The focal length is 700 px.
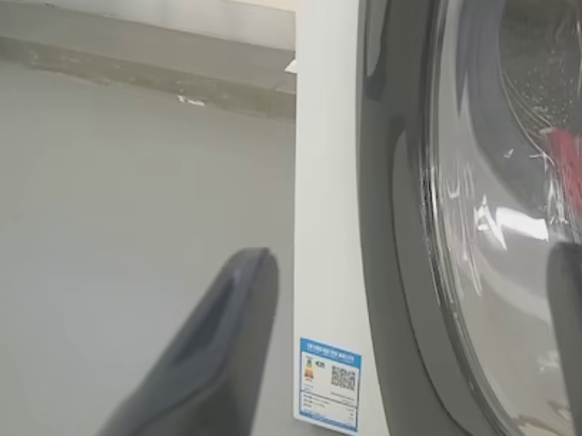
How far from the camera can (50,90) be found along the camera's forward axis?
61.10 inches

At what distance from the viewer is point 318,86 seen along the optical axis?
1.820ft

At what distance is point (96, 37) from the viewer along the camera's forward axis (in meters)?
1.512

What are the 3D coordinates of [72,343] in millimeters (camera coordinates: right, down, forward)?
(-258, 150, 912)

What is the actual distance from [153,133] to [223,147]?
0.492 feet

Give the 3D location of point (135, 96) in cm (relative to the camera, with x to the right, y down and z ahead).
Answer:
(-32.2, -25.7, 152.2)

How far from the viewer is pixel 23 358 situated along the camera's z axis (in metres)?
0.896

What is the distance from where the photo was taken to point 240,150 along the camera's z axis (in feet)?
4.310

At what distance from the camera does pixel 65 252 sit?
41.96 inches

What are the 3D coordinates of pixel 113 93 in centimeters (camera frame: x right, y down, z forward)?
(-36.9, -26.5, 153.7)

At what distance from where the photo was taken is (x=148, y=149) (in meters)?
1.322

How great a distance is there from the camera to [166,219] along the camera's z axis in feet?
3.713

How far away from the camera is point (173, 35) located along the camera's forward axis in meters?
1.510
